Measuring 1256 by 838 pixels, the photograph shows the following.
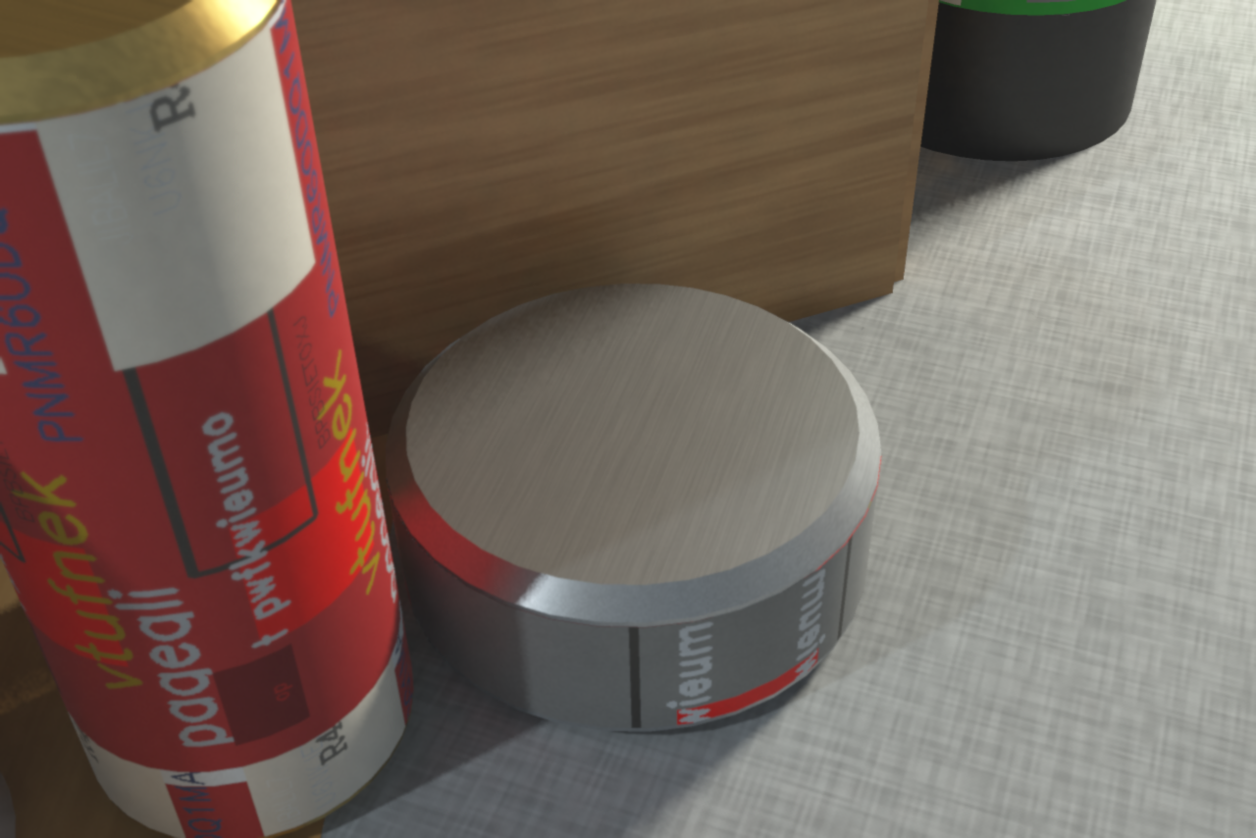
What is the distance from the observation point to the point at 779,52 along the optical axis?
0.283 m

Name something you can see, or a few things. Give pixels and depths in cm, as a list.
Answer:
- can (634, 504): 23.7 cm

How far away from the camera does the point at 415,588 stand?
251mm

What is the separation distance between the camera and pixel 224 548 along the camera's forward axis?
188mm

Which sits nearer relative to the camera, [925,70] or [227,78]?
[227,78]

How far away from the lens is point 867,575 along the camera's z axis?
0.893ft

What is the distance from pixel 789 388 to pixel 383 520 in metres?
0.077

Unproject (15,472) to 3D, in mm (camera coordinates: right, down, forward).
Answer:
(-73, 6, 178)

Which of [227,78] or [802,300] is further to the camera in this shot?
[802,300]

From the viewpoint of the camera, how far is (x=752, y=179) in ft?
0.984

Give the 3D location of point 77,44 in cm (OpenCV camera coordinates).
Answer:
(-5.4, -3.7, 14.7)

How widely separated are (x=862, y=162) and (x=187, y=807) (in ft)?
0.597

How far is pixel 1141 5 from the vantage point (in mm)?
362

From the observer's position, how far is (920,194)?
36.7cm

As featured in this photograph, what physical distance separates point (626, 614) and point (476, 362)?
6.3 centimetres

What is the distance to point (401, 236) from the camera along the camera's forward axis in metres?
0.276

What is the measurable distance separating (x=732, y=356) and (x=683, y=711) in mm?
64

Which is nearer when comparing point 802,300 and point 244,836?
point 244,836
